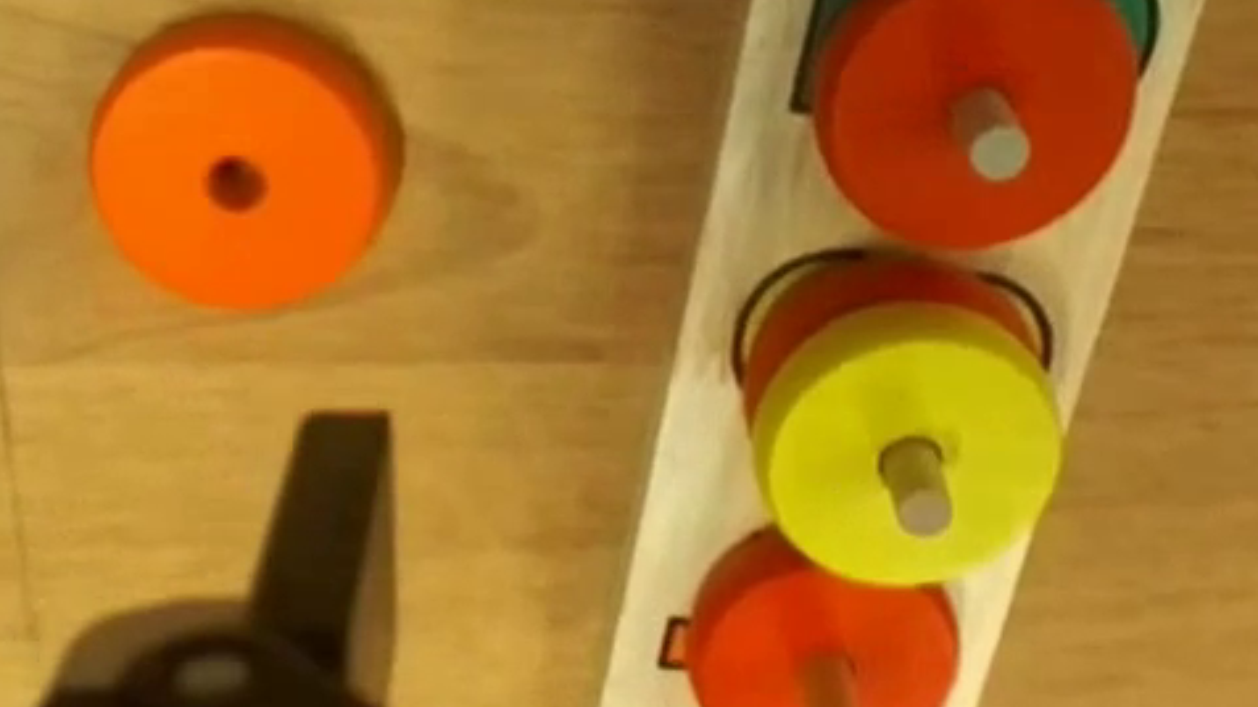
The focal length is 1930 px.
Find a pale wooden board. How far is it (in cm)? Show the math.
Pixel: (758, 180)
Opposite edges: (718, 150), (1125, 248)
Span in the image = sqrt((1125 - 718)^2 + (248 - 150)^2) = 419 px
Real span ≈ 5.4 cm
Distance from the camera = focal length * real span / span in the image = 1930 * 5.4 / 419 = 24.9 cm
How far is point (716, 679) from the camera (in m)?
0.27
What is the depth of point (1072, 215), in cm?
24.5
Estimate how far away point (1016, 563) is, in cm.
27.7
